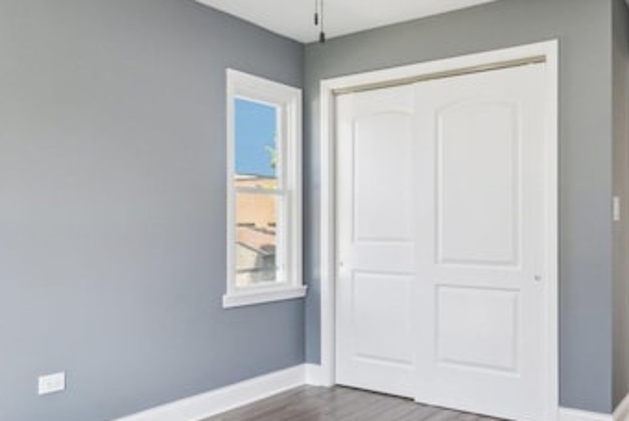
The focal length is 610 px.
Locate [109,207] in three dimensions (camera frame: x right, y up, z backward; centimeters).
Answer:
(-111, 1, -334)

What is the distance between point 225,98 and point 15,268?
68.0 inches

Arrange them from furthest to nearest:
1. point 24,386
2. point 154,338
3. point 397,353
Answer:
point 397,353 → point 154,338 → point 24,386

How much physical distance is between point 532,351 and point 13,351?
2.87 m

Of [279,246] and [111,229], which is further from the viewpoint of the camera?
[279,246]

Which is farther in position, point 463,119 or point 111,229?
point 463,119

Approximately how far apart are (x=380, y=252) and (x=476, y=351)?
98 centimetres

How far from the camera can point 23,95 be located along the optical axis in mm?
2984

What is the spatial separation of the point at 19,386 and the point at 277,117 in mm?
2559

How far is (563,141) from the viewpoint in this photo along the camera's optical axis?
3552 mm

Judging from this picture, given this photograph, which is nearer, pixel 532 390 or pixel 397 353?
pixel 532 390

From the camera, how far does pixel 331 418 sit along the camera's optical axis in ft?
12.5

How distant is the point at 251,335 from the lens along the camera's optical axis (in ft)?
13.8

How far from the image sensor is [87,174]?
127 inches

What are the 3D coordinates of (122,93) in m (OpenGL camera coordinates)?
(-1.06, 0.65, -3.43)

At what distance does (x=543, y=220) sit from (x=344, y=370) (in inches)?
74.0

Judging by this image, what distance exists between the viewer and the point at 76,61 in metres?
3.21

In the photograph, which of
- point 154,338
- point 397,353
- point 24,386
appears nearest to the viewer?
point 24,386

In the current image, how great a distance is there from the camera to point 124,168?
3424 millimetres

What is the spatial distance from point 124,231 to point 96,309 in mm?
449

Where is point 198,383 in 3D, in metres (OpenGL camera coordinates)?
(-0.73, -1.09, -3.80)

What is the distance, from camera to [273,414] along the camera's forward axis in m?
3.88

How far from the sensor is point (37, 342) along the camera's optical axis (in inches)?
118
